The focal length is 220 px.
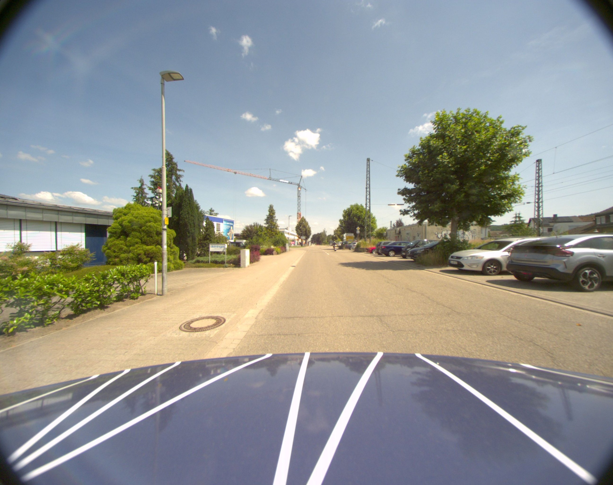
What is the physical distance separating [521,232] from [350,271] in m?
54.5

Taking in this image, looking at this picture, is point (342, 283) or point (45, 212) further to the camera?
point (45, 212)

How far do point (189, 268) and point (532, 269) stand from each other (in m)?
15.9

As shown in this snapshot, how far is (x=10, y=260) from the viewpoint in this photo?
829 cm

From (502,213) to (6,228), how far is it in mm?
23903

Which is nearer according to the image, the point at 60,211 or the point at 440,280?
the point at 440,280

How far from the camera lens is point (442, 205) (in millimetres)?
12002

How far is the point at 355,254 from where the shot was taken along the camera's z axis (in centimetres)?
2568

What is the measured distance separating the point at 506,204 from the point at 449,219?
2541 millimetres

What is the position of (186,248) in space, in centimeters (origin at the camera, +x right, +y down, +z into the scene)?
(-838, 24, 1485)

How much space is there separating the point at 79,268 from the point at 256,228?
3361 cm

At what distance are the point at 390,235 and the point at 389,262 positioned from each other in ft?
75.6

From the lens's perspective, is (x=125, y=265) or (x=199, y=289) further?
(x=125, y=265)

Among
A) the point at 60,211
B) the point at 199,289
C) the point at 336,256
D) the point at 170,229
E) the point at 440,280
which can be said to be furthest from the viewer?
the point at 336,256

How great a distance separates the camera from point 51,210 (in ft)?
34.3

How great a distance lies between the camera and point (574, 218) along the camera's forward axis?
57998mm

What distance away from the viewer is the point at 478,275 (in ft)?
28.8

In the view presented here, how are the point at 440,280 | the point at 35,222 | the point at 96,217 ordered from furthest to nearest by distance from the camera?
the point at 96,217
the point at 35,222
the point at 440,280

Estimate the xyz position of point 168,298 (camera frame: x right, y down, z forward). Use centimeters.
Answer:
(-421, 162, 652)

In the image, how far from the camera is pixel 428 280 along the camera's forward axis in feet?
28.1

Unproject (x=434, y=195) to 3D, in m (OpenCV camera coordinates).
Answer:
(7.10, -2.73, 12.03)

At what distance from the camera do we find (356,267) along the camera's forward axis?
13.6 metres

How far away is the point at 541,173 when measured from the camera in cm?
2853
